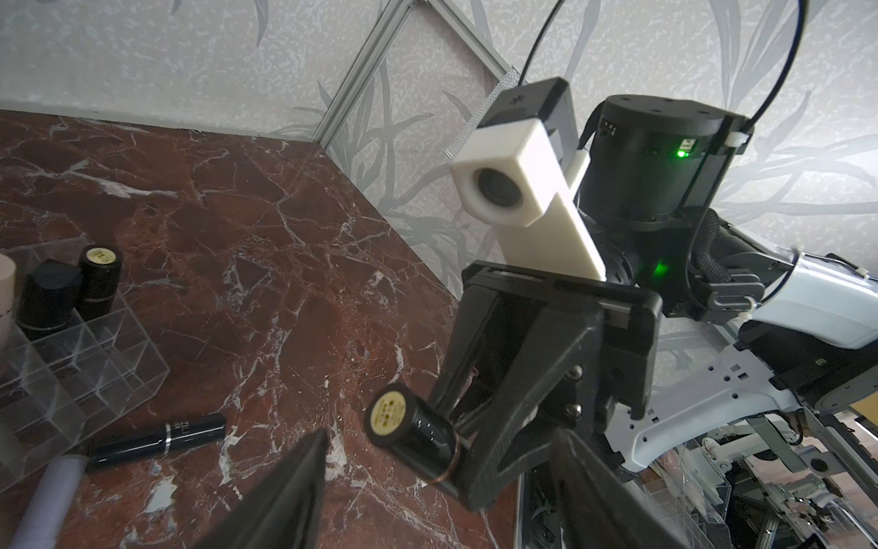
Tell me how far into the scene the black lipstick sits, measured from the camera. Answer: Roughly 3.6 in
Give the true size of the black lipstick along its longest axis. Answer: Roughly 1.4 in
